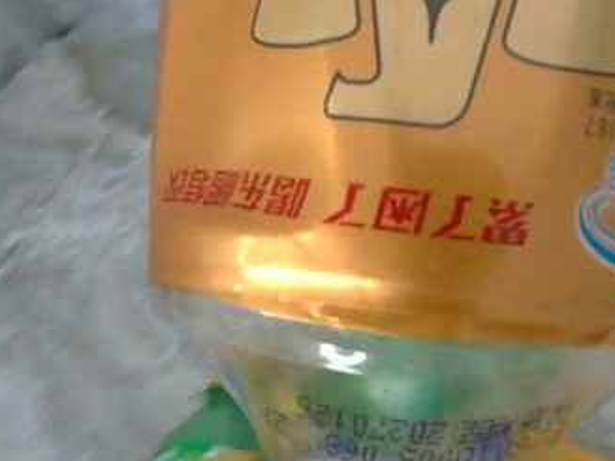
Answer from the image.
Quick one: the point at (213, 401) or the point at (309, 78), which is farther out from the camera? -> the point at (213, 401)
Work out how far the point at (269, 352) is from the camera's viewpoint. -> 6.6 cm
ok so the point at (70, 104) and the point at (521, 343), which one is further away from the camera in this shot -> the point at (70, 104)
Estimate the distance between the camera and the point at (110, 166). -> 63.8 cm
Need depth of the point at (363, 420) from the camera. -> 6.4 cm
